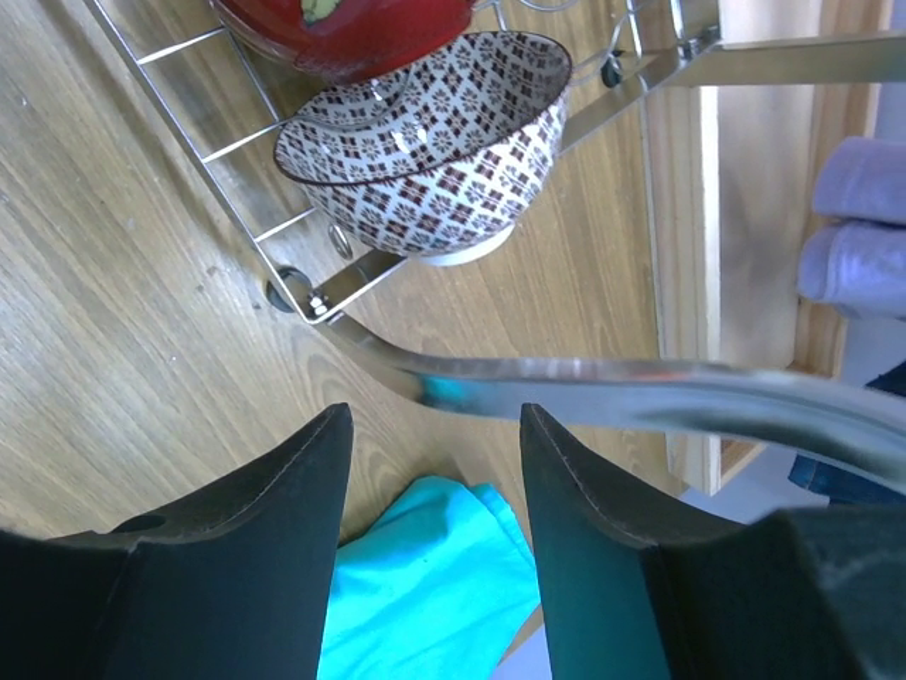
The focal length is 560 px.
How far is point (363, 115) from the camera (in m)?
0.251
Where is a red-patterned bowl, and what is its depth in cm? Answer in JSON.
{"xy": [450, 131], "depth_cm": 26.0}
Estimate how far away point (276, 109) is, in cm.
26.9
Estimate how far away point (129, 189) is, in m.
0.248
